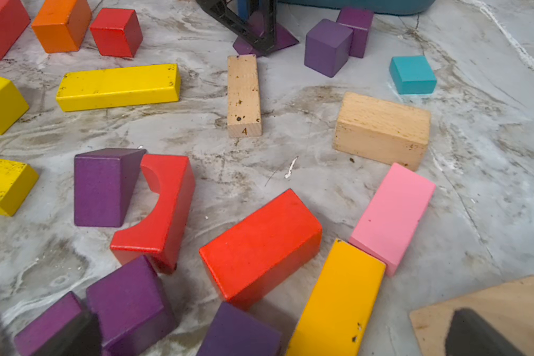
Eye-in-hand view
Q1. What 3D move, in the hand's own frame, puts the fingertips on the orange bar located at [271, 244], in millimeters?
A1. Left by 4 mm, down by 43 mm, forward by 74 mm.

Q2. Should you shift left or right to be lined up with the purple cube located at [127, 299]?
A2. Left.

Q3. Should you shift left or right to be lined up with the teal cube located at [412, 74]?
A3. Right.

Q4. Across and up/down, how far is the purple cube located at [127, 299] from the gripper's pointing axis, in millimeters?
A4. Left by 70 mm, down by 53 mm.

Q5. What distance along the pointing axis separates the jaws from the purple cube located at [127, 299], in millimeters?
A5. 51 mm.

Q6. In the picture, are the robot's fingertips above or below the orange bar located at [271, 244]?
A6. Below.

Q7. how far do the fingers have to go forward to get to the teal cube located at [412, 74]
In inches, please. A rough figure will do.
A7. 8 in.

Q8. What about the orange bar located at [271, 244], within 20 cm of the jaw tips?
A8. Yep.

